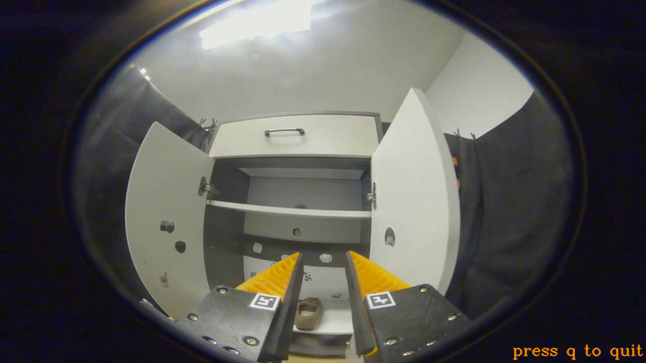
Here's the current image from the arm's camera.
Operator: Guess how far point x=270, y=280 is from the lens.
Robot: Close to 3.5 inches.
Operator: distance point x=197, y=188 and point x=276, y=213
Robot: Best guess: 9.3 inches.
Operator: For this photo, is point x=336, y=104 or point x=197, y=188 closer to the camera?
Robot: Point x=197, y=188 is nearer.
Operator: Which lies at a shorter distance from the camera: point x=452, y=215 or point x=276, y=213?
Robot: Point x=452, y=215 is nearer.
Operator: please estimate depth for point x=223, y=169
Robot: Depth: 18.1 inches.
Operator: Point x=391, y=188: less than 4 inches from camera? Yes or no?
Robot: no
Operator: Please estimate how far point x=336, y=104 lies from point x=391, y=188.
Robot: approx 70.9 inches
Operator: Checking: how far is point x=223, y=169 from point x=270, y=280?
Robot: Straight line: 19.3 inches.
